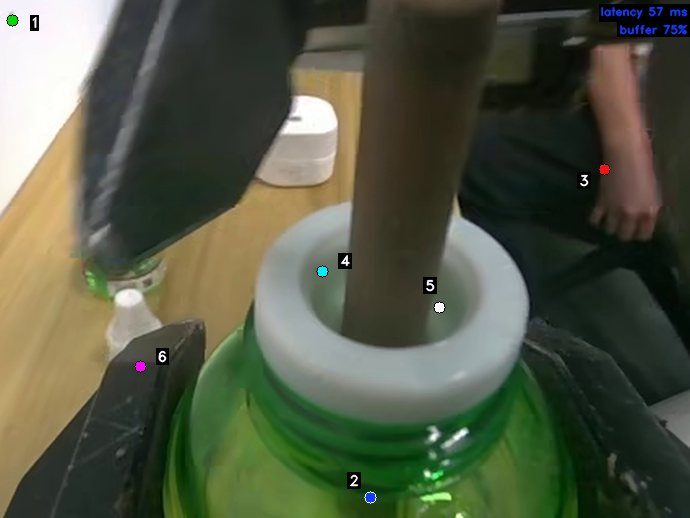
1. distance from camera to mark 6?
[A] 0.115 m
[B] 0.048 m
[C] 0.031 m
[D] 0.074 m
D
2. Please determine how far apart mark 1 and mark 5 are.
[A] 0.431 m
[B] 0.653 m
A
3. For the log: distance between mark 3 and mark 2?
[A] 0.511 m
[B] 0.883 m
B
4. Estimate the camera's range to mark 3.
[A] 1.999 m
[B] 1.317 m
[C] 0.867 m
C
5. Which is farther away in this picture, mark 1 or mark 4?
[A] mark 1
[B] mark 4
A
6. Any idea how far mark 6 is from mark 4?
0.026 m
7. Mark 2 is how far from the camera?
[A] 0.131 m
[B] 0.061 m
B
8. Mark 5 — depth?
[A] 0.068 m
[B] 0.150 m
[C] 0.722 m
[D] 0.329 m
A
